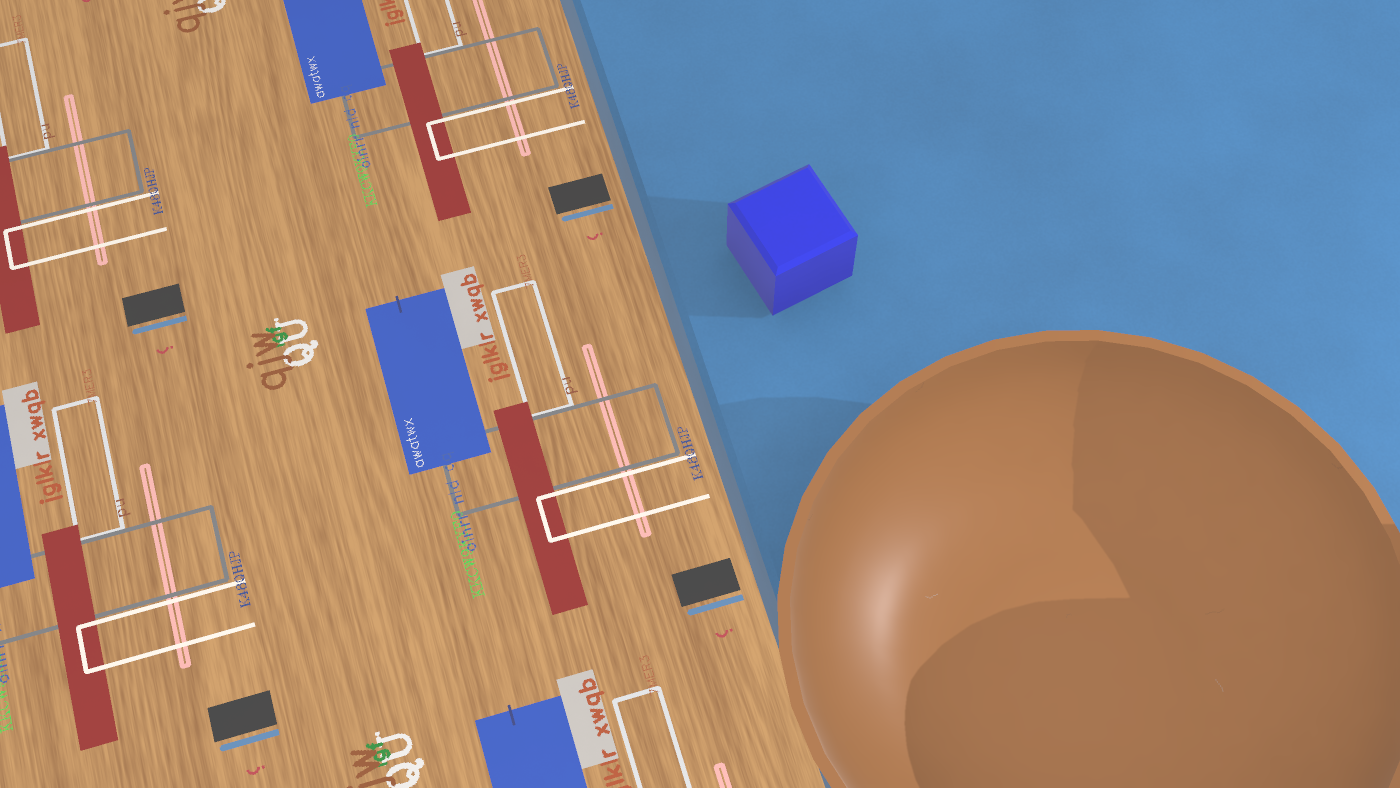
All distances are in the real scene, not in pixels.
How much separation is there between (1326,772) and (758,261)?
7.58 inches

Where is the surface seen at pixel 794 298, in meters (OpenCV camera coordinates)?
(0.026, -0.026, 0.551)

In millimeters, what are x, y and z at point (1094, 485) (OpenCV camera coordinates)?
(102, 24, 525)

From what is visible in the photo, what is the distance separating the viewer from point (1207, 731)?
50.1cm

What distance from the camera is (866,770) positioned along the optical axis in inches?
18.96

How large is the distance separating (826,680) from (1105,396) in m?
0.105

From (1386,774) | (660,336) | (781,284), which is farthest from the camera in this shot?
(660,336)

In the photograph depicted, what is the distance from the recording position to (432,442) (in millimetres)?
1272

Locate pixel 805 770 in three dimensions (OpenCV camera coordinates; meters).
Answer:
(0.062, 0.220, 1.184)

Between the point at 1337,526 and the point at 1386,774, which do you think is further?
the point at 1337,526

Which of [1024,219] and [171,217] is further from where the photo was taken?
[171,217]

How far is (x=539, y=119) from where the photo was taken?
1375 mm

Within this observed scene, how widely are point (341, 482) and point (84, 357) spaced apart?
0.192m

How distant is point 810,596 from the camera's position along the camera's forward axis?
1.616 ft

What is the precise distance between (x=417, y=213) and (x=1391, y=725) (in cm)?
95.7

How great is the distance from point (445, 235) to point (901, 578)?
0.864 meters

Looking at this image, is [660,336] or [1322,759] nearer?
[1322,759]

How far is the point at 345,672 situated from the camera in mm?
1208

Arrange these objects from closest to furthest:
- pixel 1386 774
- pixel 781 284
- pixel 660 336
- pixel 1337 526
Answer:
1. pixel 1386 774
2. pixel 1337 526
3. pixel 781 284
4. pixel 660 336

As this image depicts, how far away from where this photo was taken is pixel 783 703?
1.201 metres

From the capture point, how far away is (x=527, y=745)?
46.83 inches

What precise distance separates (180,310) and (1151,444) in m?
0.913

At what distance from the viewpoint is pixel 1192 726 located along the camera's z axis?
1.645 ft
